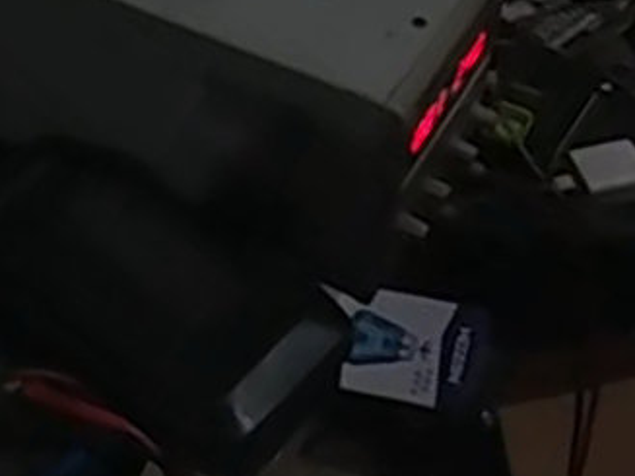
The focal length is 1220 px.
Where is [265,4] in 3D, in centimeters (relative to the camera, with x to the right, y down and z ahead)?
(-2.5, -11.3, 58.6)

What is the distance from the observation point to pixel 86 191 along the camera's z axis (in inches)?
24.94

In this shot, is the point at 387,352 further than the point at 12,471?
Yes

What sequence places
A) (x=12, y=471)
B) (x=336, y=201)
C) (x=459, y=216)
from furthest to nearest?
1. (x=459, y=216)
2. (x=336, y=201)
3. (x=12, y=471)

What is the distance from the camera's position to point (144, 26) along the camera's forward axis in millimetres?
591

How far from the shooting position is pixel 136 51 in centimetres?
60.4

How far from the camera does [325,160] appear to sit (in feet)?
1.93

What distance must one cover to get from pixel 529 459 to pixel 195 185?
0.33m

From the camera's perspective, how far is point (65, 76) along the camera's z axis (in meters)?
0.64

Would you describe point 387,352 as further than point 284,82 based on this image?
Yes

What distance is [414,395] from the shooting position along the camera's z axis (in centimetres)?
86.7

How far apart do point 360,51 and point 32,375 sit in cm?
21.9

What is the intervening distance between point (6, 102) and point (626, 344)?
1.571 ft

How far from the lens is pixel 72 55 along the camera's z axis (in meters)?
0.63

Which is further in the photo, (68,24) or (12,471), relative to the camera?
(68,24)

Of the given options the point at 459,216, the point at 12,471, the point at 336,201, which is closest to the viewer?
the point at 12,471

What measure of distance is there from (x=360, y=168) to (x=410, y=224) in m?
0.05

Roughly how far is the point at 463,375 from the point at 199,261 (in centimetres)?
31.1

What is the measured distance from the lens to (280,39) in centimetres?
56.8

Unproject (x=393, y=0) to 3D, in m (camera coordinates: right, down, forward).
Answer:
(0.037, -0.116, 0.596)

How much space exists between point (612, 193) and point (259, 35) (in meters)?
0.42

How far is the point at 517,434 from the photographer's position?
0.85 meters

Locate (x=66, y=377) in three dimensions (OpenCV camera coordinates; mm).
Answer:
(-119, 66, 574)
